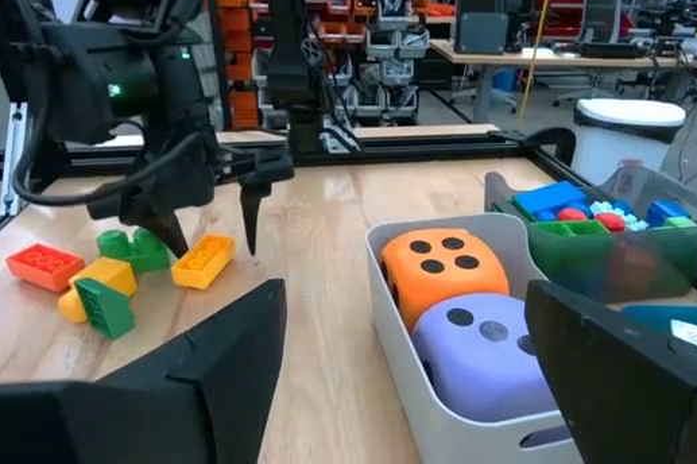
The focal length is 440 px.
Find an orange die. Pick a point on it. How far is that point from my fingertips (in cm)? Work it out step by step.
Where the fingertips would meet: pixel (410, 297), depth ≈ 10.9 cm
Orange die: pixel (441, 266), depth ≈ 30.6 cm
Forward = object depth − fingertip depth = 30.6 − 10.9 = 19.7 cm
Right of the fingertips ≈ 4.1 cm
Down from the fingertips ≈ 1.1 cm
Straight-line distance = √(forward² + right² + down²) = √(19.7² + 4.1² + 1.1²) = 20.2 cm
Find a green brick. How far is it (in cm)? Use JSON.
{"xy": [105, 302], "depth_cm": 33.9}
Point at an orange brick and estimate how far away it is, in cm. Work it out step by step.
Position in the image: (43, 266)
Edge pixels: (37, 285), (50, 247)
Size in the image = √((50 − 37)² + (285 − 247)²) = 40 px
Actual size ≈ 3.8 cm
Depth = focal length × actual size / size in the image = 440 × 3.8 / 40 = 41.8 cm
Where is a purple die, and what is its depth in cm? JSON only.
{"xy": [471, 340], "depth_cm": 24.3}
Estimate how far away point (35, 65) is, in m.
0.28
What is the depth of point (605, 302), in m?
0.40
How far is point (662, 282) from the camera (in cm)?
40.0
